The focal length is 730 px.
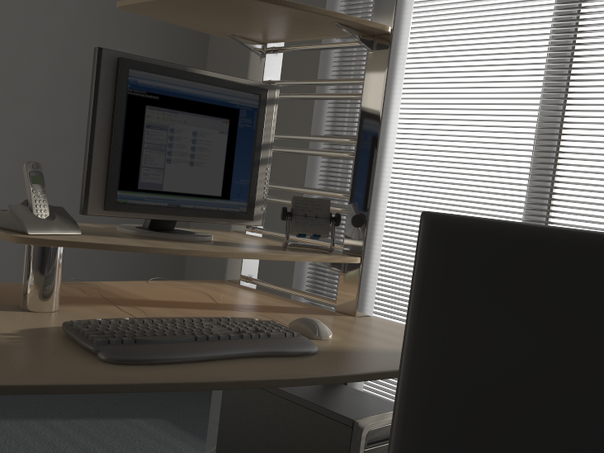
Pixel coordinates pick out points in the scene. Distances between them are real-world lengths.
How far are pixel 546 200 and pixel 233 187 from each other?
4.27 feet

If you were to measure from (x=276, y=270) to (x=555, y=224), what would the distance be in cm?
131

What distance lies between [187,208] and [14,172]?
165 cm

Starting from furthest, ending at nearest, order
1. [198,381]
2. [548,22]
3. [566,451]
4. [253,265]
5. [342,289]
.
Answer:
[548,22] > [253,265] > [342,289] > [198,381] > [566,451]

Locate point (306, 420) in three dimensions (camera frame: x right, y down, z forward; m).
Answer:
(0.01, 0.45, 1.70)

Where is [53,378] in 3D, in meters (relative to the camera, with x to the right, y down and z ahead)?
(-0.37, 0.23, 1.07)

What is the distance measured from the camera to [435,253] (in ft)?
2.87

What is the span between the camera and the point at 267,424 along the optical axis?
1790 millimetres

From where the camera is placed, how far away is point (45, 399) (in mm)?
3107

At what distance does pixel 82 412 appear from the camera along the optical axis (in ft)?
9.86

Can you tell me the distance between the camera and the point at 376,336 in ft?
5.55

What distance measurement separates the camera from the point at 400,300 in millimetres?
2943

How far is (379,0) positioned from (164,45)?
6.29 ft

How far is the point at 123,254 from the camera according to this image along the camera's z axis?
3560mm

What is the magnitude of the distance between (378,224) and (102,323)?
835mm

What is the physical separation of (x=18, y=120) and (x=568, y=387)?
9.25ft

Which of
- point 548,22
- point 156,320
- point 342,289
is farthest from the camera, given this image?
point 548,22

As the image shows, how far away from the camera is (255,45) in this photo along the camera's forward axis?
2.17 metres

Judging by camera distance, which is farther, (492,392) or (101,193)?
(101,193)

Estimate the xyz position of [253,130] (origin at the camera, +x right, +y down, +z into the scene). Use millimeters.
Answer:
(-125, -247, 1899)

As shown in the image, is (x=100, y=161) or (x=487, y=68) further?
(x=487, y=68)

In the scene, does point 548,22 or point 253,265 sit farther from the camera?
point 548,22

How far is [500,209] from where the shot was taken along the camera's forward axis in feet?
8.76
